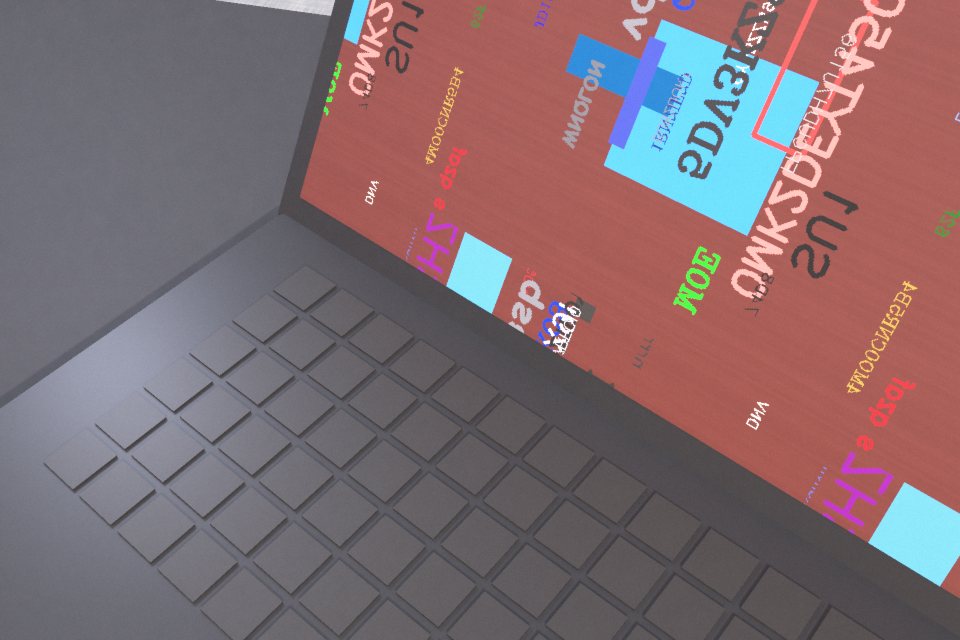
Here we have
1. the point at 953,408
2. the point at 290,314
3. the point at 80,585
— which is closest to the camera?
the point at 953,408

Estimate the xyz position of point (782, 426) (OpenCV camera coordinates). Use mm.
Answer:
(87, 31, 281)

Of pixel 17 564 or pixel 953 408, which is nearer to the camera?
pixel 953 408

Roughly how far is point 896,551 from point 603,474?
0.084 meters

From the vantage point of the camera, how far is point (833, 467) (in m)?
0.274

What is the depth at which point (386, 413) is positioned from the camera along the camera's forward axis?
0.313m

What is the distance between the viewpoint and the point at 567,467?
0.299 m

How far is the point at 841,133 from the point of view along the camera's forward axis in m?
0.260

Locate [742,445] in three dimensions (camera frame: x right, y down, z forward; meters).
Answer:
(0.077, 0.037, 0.289)

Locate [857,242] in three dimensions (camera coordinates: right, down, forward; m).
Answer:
(0.101, -0.021, 0.262)

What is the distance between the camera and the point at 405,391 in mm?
319

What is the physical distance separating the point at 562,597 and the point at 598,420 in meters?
0.062

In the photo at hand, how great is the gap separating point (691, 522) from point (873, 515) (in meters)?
0.050

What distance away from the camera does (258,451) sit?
0.304m

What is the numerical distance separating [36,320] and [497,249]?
174 millimetres

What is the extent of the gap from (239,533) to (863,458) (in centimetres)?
17.8

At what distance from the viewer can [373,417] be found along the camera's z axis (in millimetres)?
312

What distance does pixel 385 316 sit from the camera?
0.343 metres

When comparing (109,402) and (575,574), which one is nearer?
(575,574)

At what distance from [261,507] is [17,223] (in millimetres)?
187

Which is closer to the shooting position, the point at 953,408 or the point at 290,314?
the point at 953,408

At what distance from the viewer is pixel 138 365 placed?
329 mm

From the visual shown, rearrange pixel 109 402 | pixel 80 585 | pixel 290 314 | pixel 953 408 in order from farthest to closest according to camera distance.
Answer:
pixel 290 314
pixel 109 402
pixel 80 585
pixel 953 408
